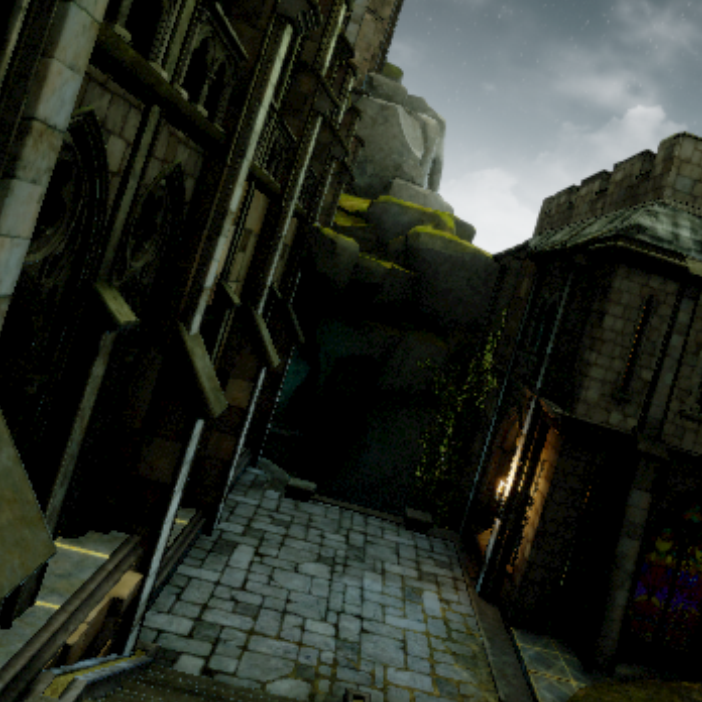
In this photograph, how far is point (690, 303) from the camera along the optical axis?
1451 cm

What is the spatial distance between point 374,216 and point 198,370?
67.6 ft

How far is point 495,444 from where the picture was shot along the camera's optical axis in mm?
20779

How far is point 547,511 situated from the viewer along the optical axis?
1561 centimetres

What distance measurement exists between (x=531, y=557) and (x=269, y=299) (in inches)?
408

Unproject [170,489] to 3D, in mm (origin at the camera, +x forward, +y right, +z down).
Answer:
(11077, -2728, 2106)

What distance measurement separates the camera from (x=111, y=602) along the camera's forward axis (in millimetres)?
9926

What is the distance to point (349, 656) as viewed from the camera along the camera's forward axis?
13761mm

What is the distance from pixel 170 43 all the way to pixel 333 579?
13.1m

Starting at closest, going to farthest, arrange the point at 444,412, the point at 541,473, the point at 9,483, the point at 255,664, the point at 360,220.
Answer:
the point at 9,483, the point at 255,664, the point at 541,473, the point at 444,412, the point at 360,220

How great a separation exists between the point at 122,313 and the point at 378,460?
63.8ft

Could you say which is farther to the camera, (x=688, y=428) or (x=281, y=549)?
(x=281, y=549)

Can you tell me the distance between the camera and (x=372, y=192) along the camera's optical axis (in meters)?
35.8

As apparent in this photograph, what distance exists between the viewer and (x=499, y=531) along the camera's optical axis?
17399 mm

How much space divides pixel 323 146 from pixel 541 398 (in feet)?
38.1

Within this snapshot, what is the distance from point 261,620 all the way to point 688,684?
31.5 ft

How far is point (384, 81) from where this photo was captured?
36.5 m

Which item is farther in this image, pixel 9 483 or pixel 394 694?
pixel 394 694

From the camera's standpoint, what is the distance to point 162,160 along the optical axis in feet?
28.7

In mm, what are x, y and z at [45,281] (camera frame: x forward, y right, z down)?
(7255, -3096, -772)

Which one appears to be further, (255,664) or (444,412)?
(444,412)

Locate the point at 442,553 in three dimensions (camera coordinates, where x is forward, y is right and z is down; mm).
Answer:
(20071, 2918, 6034)

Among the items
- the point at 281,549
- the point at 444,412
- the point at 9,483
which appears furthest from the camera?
the point at 444,412
